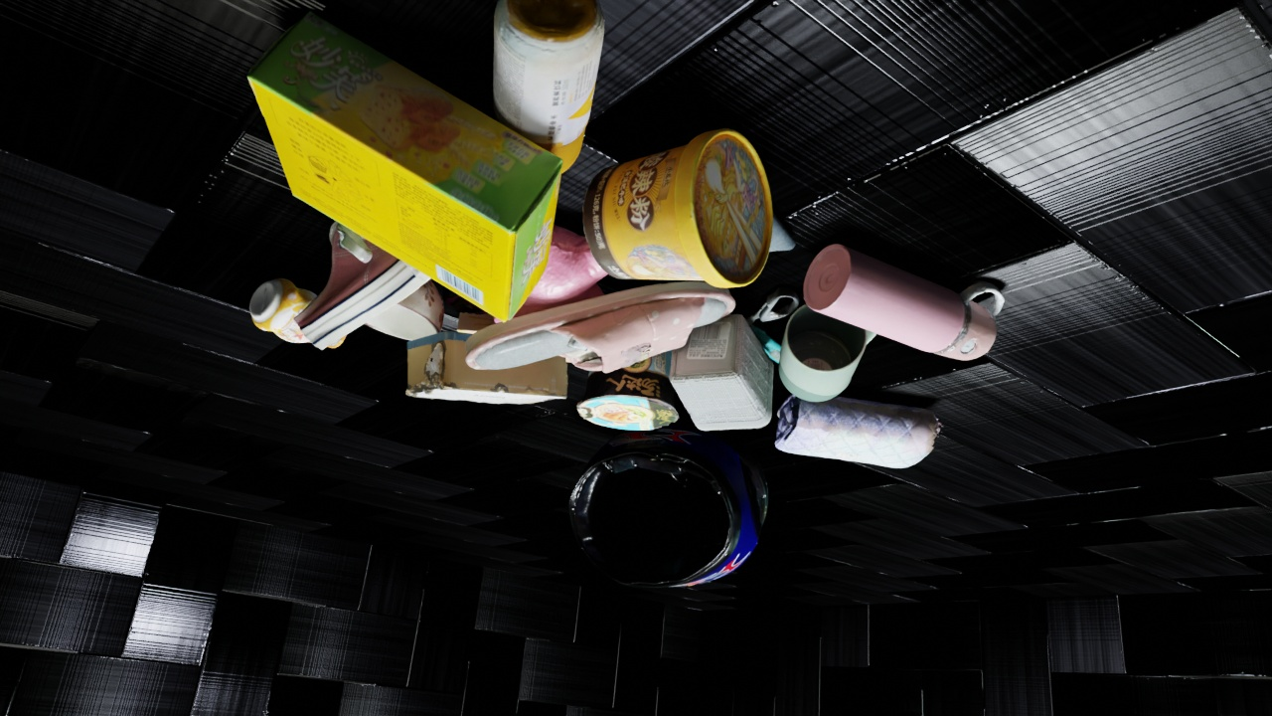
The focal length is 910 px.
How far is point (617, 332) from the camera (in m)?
0.87
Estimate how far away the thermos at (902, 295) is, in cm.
87.0
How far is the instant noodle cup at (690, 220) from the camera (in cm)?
71.8
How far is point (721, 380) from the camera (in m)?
0.95
